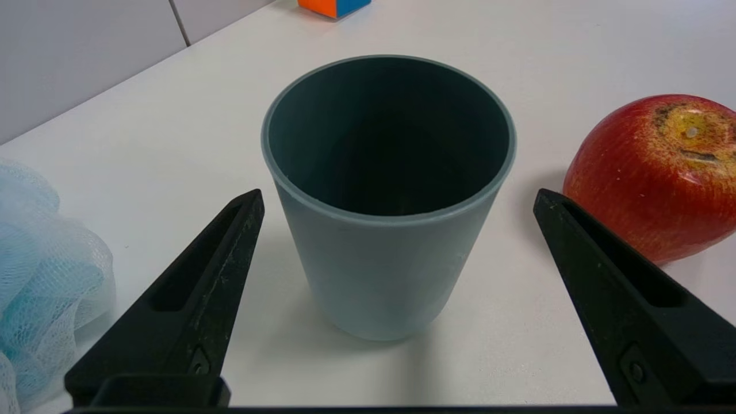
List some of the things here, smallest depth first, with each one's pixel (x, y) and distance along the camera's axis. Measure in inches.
1. red apple: [659, 172], 5.9 in
2. gray plastic cup: [387, 172], 6.3 in

